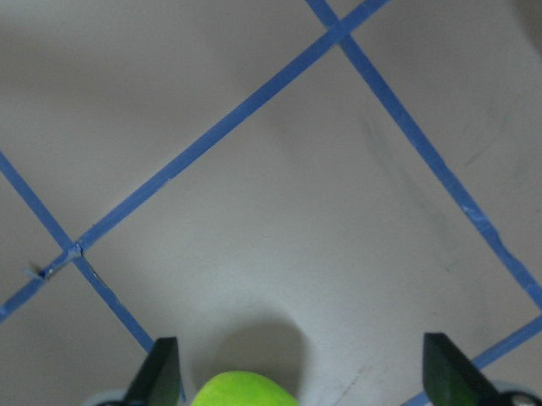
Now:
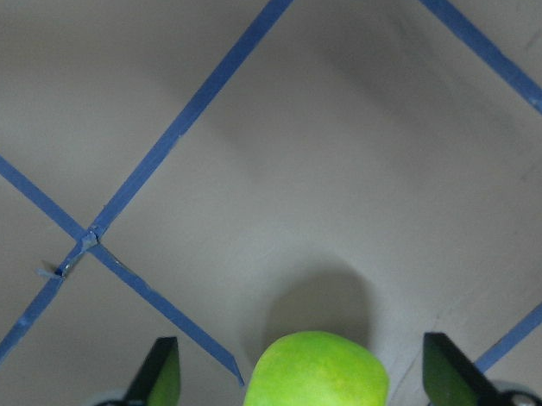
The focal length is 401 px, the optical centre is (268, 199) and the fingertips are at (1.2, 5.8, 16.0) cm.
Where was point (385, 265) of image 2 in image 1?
[321, 321]
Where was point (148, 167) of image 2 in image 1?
[137, 199]
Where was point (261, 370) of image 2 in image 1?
[198, 403]
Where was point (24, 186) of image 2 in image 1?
[25, 193]
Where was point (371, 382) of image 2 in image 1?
out of view
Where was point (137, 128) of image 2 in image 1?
[134, 166]
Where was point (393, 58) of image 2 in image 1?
[357, 152]
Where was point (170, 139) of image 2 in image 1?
[160, 180]
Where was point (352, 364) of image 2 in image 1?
[278, 404]
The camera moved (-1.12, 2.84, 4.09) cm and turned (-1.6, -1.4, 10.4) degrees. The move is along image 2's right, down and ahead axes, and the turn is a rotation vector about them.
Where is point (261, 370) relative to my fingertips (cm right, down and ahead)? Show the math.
Same point in image 1: (198, 403)
Lens distortion: small, but the point shifts too little to triangulate reliably
Depth by eye ~ 22.7 cm
Right of the camera = (x - centre x) * depth / focal length = (261 - 268) * 22.7 / 401 = -0.4 cm
Down from the camera = (y - centre y) * depth / focal length = (370 - 199) * 22.7 / 401 = 9.7 cm
From the fingertips = (right, down, depth) - fingertips = (-0.4, 9.7, 22.7) - (1.2, 5.8, 16.0) = (-1.6, 3.9, 6.7) cm
If I closed now, would that point be between the fingertips? no
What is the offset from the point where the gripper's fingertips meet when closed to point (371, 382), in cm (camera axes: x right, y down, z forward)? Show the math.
Same point in image 1: out of view, so can't triangulate
Depth by eye ~ 21.3 cm
Right of the camera = (x - centre x) * depth / focal length = (371 - 268) * 21.3 / 401 = 5.5 cm
Down from the camera = (y - centre y) * depth / focal length = (382 - 199) * 21.3 / 401 = 9.7 cm
From the fingertips = (right, down, depth) - fingertips = (5.5, 9.7, 21.3) - (1.2, 5.8, 16.0) = (4.3, 3.9, 5.3) cm
If I closed now, would that point be between the fingertips? no
